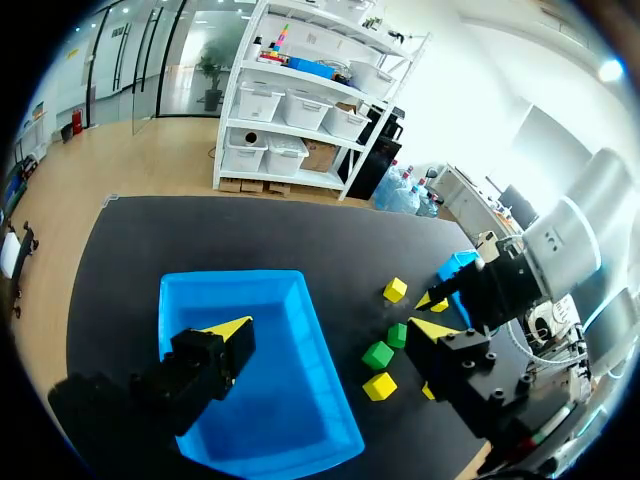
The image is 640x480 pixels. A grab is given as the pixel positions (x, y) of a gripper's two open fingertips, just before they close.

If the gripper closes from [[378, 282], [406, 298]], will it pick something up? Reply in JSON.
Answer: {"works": true}

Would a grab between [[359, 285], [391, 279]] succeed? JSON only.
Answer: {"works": false, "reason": "slips"}

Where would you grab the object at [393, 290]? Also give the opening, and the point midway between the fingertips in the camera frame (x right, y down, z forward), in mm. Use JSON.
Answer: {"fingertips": [[381, 284], [402, 299]], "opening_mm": 52, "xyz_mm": [120, 91, 382]}

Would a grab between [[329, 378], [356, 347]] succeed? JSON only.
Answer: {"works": false, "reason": "misses"}

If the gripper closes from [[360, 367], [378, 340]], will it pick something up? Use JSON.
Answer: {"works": true}

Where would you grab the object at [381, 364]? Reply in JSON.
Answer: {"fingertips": [[362, 346], [386, 367]]}

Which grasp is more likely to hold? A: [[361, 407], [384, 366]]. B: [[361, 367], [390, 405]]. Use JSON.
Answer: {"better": "B", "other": "blocked"}

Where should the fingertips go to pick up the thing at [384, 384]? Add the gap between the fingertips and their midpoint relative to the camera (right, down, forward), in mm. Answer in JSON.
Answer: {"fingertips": [[368, 372], [383, 402]], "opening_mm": 55, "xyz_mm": [66, 204, 244]}

